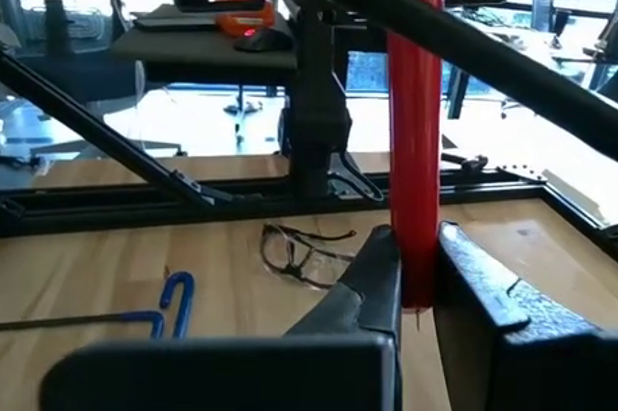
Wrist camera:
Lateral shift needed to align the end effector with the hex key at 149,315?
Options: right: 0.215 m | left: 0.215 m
left: 0.215 m
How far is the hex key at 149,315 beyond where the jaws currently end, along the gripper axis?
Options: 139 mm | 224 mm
224 mm
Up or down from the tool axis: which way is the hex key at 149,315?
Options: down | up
down
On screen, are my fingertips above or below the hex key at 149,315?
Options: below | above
above
